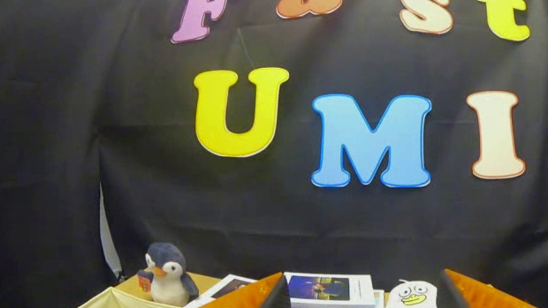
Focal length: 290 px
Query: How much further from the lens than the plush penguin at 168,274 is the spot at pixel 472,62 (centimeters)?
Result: 12.0 cm
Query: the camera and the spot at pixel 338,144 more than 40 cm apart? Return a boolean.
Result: true
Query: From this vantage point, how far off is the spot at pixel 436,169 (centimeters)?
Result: 78.2 cm
